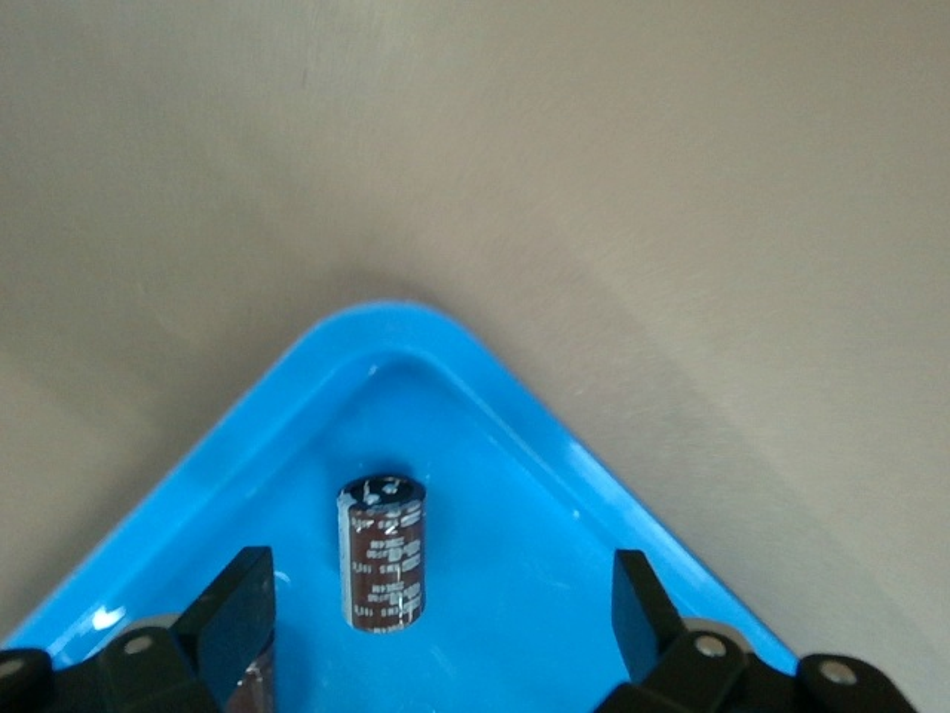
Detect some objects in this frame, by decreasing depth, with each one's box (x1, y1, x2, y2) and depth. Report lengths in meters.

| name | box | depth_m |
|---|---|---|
| blue plastic tray | [7, 305, 796, 713] | 0.213 |
| brown cylindrical capacitor | [337, 475, 426, 633] | 0.177 |

